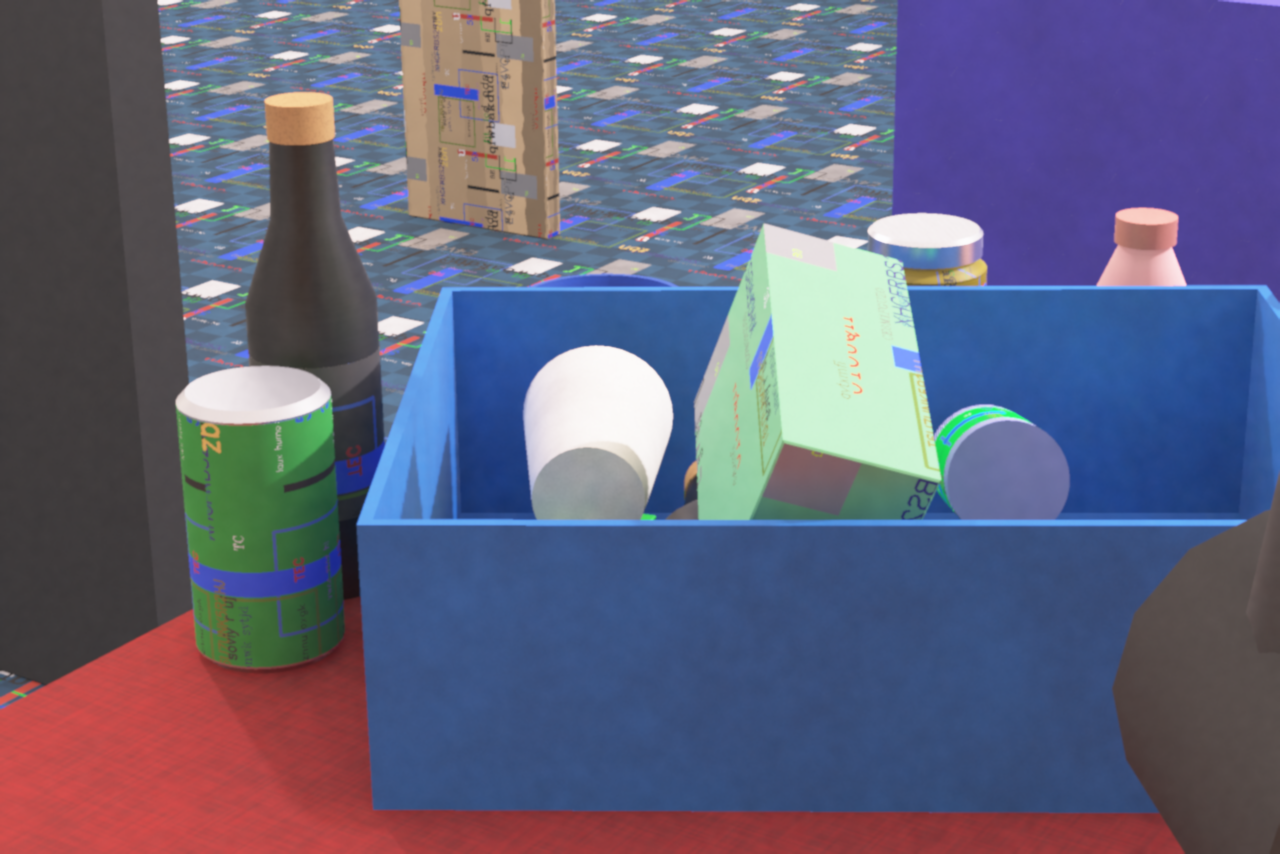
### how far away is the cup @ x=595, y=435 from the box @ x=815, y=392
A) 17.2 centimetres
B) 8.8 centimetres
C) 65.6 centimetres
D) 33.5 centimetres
A

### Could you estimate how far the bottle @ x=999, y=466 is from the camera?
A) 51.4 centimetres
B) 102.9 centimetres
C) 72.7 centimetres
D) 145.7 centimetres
B

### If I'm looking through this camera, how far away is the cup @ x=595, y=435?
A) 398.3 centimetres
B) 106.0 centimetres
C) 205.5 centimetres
B

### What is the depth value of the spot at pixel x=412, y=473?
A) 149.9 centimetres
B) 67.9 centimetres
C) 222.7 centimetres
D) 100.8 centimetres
D

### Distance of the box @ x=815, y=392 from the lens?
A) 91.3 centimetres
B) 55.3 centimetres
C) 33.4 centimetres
A

